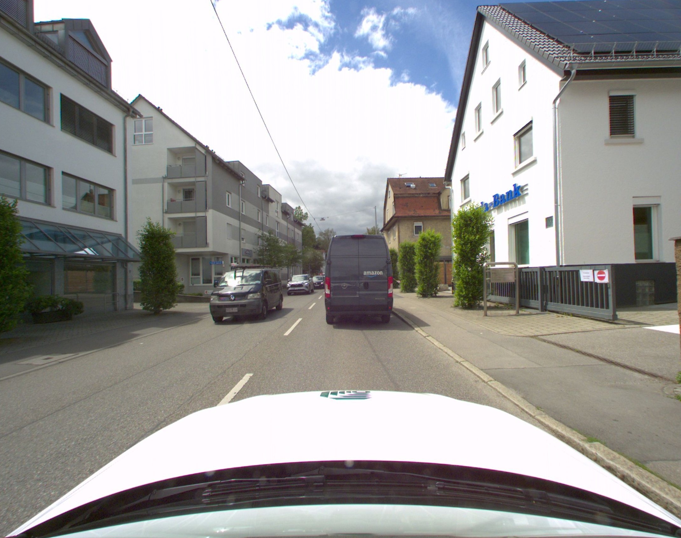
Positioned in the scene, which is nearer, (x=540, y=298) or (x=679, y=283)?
(x=679, y=283)

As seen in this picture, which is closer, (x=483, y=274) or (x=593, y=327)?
(x=593, y=327)

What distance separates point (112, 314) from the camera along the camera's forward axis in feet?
45.3

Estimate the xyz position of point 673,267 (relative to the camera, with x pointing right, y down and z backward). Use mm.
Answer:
(3614, -16, -3320)

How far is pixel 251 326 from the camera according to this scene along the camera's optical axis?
31.2ft

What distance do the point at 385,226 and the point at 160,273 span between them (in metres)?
32.0

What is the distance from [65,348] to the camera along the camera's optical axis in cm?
717

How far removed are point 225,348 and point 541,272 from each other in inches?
372

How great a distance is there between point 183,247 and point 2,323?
18264 millimetres

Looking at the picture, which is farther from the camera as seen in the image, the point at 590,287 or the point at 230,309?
the point at 230,309

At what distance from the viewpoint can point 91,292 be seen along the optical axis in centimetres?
3097

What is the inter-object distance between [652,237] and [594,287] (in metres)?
3.83

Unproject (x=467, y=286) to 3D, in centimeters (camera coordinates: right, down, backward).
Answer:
(471, 64, -1129)

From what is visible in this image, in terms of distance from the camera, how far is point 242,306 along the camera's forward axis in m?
10.7

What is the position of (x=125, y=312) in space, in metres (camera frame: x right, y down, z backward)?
(-10.13, 2.05, -14.46)

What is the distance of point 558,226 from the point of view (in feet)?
30.9

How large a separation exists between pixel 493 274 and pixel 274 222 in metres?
35.0

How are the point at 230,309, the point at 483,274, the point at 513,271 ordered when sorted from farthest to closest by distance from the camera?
the point at 483,274 → the point at 230,309 → the point at 513,271

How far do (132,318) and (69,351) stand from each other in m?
6.03

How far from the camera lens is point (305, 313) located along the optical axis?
12232 mm

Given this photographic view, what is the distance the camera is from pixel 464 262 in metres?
11.5

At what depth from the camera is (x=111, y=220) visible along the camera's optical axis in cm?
1522

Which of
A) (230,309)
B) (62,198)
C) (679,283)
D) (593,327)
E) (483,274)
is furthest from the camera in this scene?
(62,198)
